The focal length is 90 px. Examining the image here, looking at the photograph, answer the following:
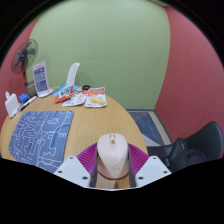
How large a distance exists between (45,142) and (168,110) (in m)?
1.420

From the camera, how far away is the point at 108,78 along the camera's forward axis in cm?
114.9

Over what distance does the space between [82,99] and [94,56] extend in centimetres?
87.9

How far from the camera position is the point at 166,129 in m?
1.161

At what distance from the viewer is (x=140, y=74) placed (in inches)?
44.72

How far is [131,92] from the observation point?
1.311 m

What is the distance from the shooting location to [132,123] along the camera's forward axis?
0.275 m

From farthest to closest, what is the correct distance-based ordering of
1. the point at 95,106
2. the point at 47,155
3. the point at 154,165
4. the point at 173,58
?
1. the point at 173,58
2. the point at 95,106
3. the point at 47,155
4. the point at 154,165

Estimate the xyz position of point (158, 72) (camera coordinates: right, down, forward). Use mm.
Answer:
(712, -603, 1110)

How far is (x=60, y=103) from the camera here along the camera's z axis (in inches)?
13.12

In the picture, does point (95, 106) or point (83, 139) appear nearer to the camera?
point (83, 139)

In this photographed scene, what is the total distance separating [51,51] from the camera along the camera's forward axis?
74.6 cm

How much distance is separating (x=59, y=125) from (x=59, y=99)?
150 millimetres

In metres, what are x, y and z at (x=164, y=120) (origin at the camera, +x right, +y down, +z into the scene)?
(0.846, 0.142, 1.230)

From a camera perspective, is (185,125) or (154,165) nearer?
(154,165)

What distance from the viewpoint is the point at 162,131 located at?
3.903 feet

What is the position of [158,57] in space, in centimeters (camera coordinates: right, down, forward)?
(67.7, -79.2, 95.5)

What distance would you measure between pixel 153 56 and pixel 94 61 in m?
0.827

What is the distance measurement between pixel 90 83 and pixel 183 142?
121.7cm

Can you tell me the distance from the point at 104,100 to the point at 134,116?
1156 mm

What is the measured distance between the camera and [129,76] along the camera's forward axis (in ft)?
3.771

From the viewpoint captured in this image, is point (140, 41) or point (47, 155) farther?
point (140, 41)

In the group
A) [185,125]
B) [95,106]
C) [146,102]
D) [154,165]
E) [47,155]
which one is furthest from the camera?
[146,102]
